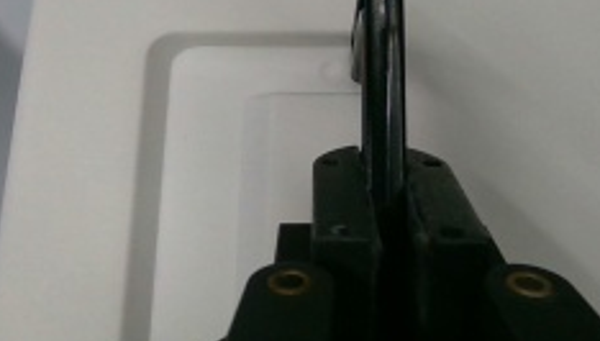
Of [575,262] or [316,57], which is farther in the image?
[316,57]

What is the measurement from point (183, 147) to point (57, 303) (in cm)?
4.4

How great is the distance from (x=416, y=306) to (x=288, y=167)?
0.061 m

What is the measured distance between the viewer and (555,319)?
6.3 cm

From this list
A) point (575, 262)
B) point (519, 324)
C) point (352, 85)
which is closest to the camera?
point (519, 324)

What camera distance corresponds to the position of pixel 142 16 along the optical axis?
0.141 meters

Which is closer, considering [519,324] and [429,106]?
[519,324]

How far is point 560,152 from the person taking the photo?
0.414ft

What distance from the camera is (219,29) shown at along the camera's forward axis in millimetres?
139

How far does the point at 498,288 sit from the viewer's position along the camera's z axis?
0.225 ft

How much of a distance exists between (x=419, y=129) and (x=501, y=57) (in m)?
0.029

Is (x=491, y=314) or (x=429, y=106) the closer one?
(x=491, y=314)

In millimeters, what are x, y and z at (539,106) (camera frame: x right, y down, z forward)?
(57, -15, 130)

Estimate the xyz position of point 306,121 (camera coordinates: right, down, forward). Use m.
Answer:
(0.002, -0.012, 0.134)

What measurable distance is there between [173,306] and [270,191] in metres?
0.033

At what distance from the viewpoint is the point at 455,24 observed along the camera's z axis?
13.8 centimetres

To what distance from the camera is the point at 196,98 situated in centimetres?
14.0

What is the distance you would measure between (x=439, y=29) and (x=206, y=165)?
6.7cm

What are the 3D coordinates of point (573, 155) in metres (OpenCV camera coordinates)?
(0.063, -0.004, 0.126)

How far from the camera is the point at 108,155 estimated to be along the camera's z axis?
0.128 metres

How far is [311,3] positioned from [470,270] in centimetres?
9.0

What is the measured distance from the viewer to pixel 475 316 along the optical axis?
0.073 metres

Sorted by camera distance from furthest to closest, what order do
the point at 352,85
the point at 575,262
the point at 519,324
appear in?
the point at 352,85 > the point at 575,262 > the point at 519,324
